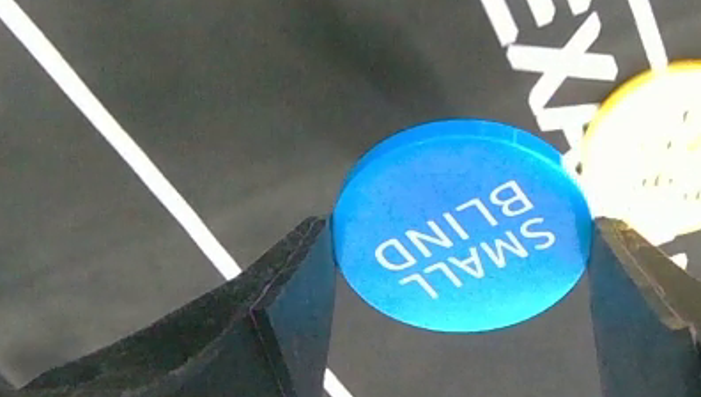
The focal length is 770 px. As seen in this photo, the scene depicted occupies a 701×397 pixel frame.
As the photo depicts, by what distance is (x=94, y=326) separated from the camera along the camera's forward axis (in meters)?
0.24

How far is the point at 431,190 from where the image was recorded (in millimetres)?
137

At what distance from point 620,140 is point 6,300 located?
172mm

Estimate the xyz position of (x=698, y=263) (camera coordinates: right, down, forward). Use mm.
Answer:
(102, 19, 216)

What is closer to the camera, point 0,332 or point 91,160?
point 91,160

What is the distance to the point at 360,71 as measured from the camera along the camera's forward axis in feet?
0.59

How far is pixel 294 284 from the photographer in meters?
0.12

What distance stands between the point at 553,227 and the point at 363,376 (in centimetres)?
12.5

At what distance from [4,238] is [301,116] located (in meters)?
0.09

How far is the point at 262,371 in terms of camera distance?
104 mm

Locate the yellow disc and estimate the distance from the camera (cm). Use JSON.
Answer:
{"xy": [678, 149], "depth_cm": 18.6}

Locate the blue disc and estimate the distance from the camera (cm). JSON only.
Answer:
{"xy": [462, 249], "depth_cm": 14.3}

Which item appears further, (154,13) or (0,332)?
(0,332)

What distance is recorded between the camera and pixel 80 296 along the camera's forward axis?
22.9 centimetres

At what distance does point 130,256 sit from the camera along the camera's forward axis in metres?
0.22

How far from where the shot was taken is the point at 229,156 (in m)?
0.20

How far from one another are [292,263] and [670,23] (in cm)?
10.7

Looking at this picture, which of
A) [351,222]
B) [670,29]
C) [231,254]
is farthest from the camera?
[231,254]

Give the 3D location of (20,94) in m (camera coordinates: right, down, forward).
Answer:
(-0.075, -0.024, 0.188)
